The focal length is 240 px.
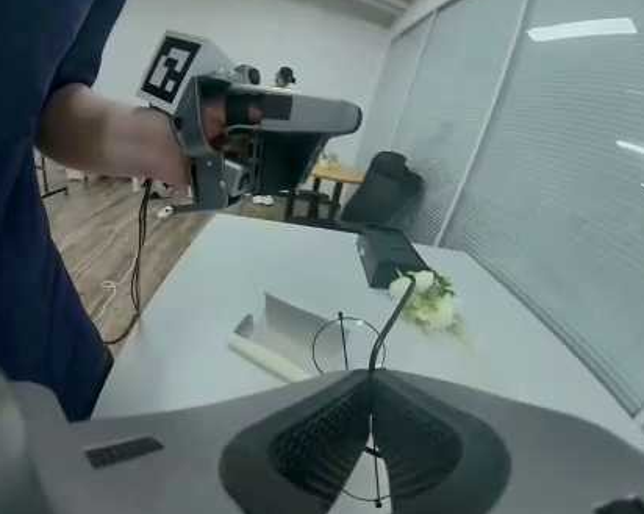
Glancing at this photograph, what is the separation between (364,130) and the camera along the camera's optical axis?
2707 mm

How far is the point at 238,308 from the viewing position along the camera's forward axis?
0.43 meters

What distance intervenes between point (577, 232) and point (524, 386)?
51.0cm

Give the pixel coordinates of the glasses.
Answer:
(343, 346)

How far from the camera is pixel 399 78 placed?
6.080 feet

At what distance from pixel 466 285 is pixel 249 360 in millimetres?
656

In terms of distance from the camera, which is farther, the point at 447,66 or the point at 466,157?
the point at 447,66

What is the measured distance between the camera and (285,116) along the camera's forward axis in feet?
0.55

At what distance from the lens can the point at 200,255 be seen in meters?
0.55

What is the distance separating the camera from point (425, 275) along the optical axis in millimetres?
431

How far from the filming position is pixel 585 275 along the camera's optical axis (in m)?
0.42

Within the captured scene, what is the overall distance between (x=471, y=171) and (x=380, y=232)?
25.58 inches

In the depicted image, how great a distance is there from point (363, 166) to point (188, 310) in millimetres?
2561

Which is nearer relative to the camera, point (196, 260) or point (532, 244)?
point (196, 260)

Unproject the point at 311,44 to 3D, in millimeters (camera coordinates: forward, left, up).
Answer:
(2361, 239, 2600)

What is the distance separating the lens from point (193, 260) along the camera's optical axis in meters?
0.53

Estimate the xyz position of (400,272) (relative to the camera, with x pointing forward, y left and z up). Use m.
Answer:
(0.530, -0.183, -0.037)

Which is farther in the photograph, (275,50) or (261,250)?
(275,50)
